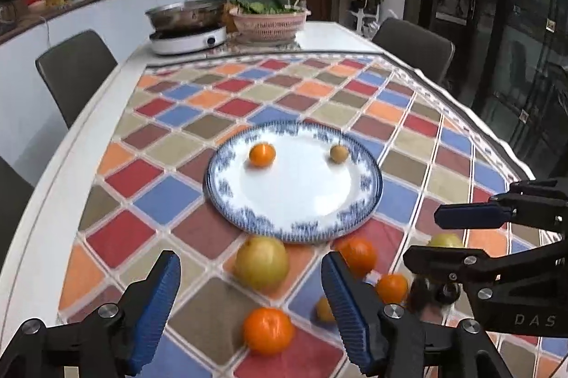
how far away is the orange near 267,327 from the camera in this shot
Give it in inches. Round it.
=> around 7 in
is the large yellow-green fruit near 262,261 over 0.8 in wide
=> yes
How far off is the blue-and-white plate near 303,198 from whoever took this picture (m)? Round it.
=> around 0.32 m
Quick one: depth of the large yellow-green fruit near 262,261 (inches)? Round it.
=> around 9 in
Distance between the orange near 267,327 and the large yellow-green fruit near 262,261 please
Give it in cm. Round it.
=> around 5 cm
